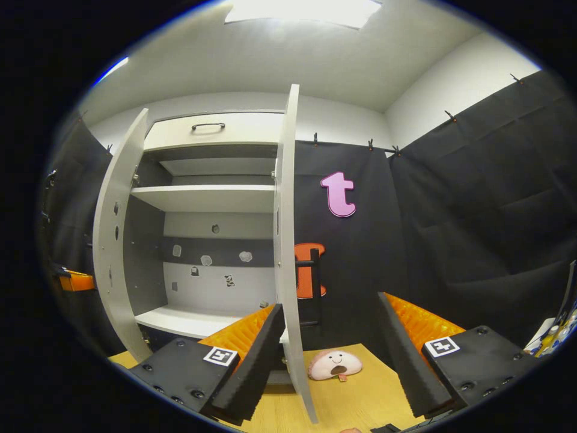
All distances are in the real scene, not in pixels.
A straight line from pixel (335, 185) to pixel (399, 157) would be 12.6 inches long.
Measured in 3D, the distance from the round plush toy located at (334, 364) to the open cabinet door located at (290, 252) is 15.1 inches.
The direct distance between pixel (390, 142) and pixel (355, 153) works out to 26.3 inches.
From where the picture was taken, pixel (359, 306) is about 20.5 inches away.
